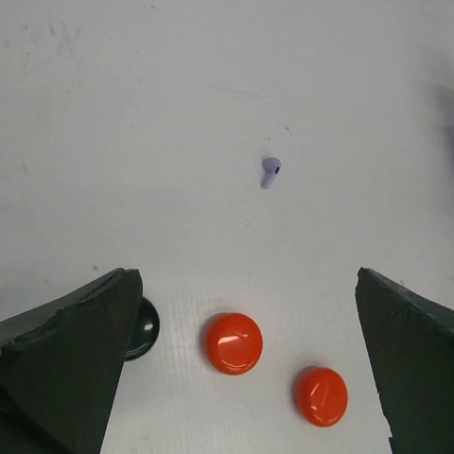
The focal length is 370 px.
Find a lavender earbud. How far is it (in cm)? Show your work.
Location: (270, 165)
Edge pixels: (271, 184), (272, 157)
Size in pixels = √((272 − 271)² + (184 − 157)²) = 27 px
Actual size ≈ 2.8 cm
Distance = focal length × actual size ÷ size in pixels = 370 × 2.8 ÷ 27 = 38.4 cm
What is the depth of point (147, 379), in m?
0.277
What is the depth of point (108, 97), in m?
0.314
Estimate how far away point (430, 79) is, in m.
0.530
